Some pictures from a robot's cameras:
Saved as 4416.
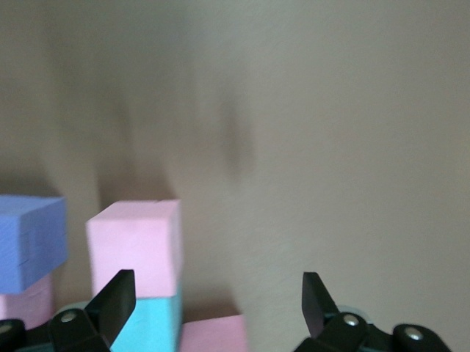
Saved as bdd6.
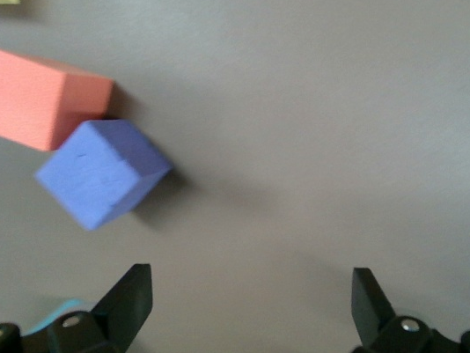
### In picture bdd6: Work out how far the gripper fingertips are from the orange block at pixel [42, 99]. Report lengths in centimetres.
Approx. 20.1 centimeters

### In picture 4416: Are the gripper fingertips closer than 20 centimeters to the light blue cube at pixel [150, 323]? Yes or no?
Yes

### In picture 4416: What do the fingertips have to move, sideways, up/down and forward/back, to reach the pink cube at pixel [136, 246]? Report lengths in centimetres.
Left by 6.4 centimeters, up by 1.0 centimeters and forward by 4.4 centimeters

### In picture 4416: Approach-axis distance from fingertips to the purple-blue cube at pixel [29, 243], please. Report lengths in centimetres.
Approx. 4.8 centimeters

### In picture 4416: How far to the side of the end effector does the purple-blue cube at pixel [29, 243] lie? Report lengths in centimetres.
Left by 14.5 centimeters

